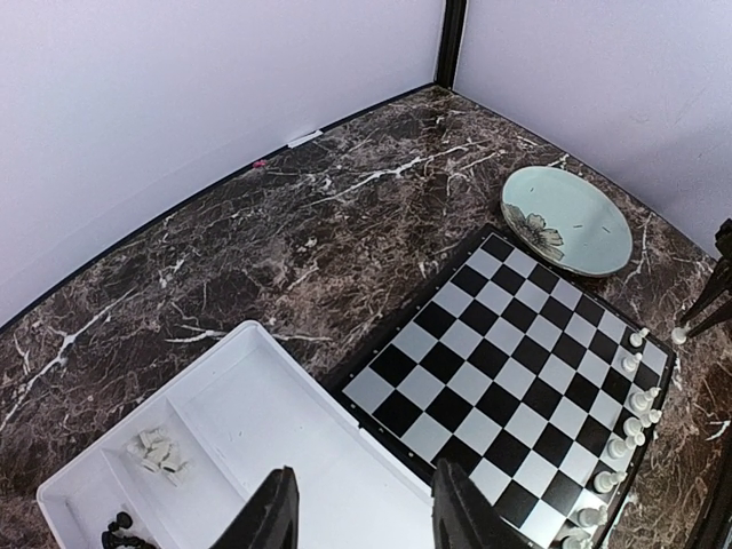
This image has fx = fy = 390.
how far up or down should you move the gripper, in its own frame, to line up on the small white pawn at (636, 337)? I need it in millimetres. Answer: down by 113
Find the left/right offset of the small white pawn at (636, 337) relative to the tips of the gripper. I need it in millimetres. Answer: right by 296
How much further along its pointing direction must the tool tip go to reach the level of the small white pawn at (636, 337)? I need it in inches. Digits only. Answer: 8.9
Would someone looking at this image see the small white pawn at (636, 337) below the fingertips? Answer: no
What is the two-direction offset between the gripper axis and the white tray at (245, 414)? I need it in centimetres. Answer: left by 10.1, down by 15.5
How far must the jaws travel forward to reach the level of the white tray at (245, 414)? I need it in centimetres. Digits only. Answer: 18.2
